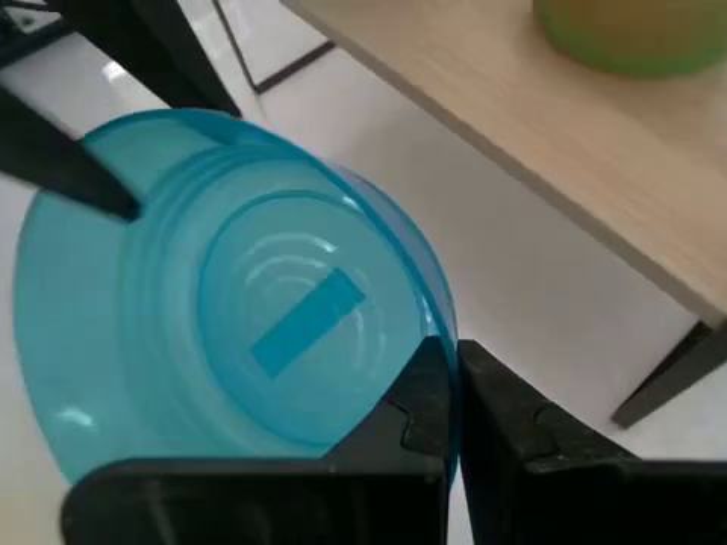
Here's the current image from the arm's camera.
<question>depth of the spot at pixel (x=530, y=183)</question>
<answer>22.0 centimeters</answer>
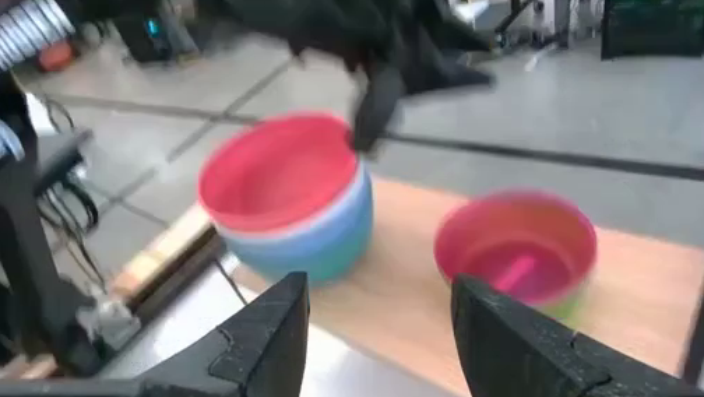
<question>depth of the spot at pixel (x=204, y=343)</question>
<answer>6.9 centimeters</answer>
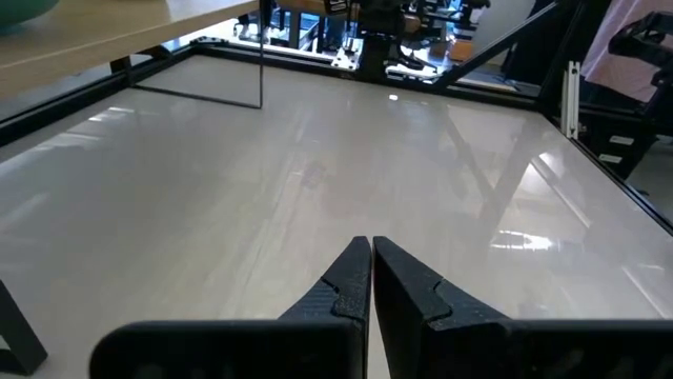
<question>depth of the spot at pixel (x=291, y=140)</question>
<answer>46.0 centimeters</answer>
